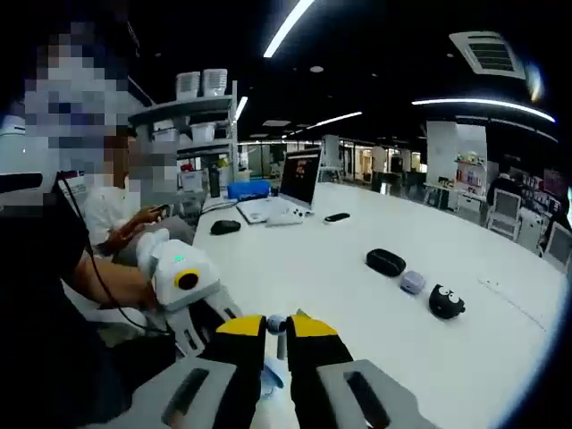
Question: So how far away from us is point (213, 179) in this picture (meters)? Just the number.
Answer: 1.3

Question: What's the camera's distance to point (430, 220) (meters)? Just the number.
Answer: 0.6

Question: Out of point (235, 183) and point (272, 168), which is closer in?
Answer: point (235, 183)

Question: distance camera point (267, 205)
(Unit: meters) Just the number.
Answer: 0.8

